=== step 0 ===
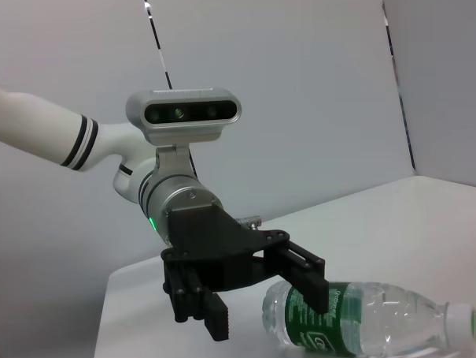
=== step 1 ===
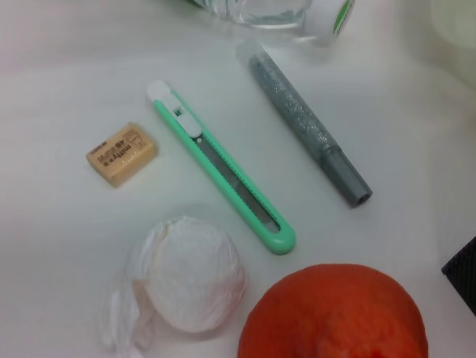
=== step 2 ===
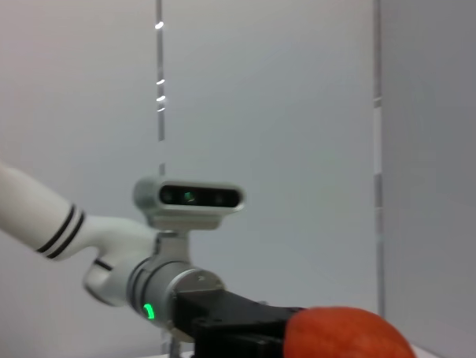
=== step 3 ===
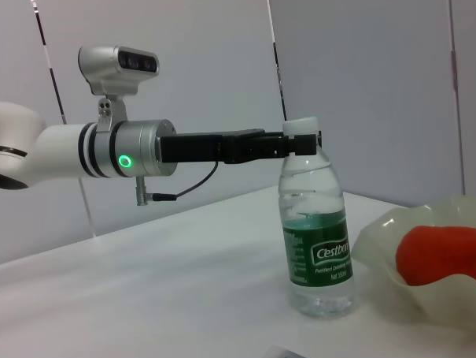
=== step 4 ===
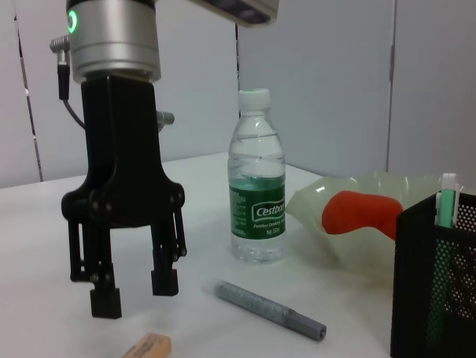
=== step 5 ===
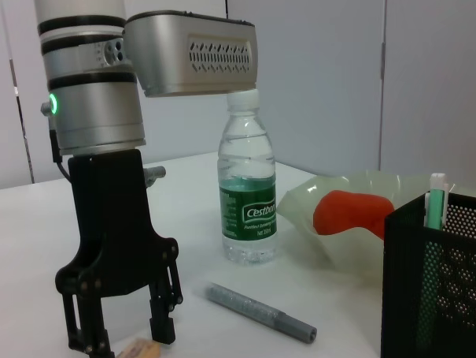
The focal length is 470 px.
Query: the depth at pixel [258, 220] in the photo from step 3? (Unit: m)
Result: 0.762m
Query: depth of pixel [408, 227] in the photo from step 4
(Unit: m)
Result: 0.311m
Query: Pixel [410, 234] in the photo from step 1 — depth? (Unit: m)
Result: 0.247m
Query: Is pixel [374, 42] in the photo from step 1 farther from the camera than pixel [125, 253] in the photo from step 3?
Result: no
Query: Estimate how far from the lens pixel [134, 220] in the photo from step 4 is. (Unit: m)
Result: 0.310m
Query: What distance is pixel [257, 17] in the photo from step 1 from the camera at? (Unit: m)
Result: 0.329m
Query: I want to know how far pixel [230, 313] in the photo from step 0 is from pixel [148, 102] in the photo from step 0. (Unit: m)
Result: 0.295m
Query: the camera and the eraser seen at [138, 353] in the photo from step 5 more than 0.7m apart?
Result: no
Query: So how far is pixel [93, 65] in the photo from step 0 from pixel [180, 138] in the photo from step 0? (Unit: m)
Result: 0.483m
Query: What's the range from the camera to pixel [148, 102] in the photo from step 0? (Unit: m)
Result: 0.359m
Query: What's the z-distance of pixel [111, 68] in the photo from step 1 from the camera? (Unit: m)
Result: 0.304m
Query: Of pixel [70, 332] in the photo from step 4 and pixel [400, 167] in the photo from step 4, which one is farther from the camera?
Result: pixel [400, 167] in the photo from step 4
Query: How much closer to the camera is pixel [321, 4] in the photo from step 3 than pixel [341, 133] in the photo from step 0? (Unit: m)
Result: 0.123m
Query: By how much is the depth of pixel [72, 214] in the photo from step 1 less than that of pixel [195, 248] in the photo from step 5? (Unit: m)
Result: 0.294m
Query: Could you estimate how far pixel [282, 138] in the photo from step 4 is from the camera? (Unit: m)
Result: 0.905m
